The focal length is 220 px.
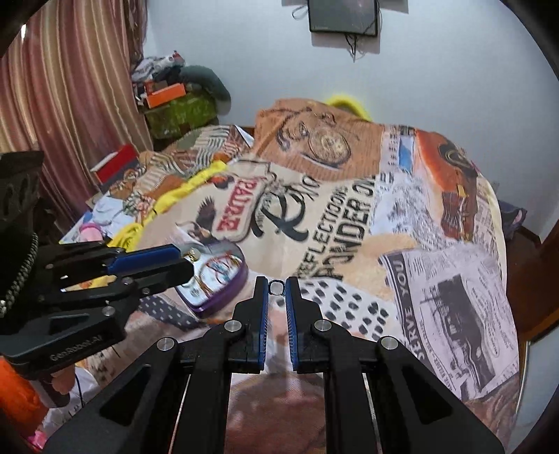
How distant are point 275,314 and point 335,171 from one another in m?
0.437

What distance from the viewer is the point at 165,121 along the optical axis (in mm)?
1341

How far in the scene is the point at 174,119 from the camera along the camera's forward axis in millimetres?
1293

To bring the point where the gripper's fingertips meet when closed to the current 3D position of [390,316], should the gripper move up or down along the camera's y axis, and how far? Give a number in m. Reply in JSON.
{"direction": "down", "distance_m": 0.052}

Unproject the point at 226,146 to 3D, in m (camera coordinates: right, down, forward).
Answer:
(-0.218, -0.404, 0.962)

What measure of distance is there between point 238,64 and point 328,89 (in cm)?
69.0

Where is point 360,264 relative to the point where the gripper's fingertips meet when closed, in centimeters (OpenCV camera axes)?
(10.1, 0.2, 10.3)

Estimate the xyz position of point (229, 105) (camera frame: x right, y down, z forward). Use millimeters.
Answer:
(-351, -1031, 1533)

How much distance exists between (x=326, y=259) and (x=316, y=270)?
3.0 cm

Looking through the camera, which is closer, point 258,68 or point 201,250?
point 201,250

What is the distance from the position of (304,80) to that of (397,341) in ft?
4.964

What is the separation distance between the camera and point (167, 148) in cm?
106.6

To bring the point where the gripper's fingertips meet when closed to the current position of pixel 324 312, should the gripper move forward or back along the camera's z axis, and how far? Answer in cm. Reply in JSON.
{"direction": "forward", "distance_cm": 6.8}

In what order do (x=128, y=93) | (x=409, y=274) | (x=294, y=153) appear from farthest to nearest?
1. (x=128, y=93)
2. (x=294, y=153)
3. (x=409, y=274)

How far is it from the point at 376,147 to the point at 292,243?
50.4cm

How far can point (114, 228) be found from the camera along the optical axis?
60.4cm

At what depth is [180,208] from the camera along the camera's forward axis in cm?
36.0

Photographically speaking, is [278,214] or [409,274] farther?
[278,214]

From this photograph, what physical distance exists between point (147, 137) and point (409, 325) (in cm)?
199.0

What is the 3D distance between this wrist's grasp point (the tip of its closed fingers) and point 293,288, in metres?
0.026

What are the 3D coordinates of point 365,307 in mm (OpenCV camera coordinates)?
(95, 79, 197)

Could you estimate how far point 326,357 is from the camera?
6.7 centimetres

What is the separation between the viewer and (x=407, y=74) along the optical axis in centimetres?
81.3

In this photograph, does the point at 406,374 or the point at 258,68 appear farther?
the point at 258,68

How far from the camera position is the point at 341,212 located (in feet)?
1.091

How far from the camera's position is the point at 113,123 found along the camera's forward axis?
1225mm

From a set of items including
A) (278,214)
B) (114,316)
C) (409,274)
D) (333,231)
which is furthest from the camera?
(278,214)
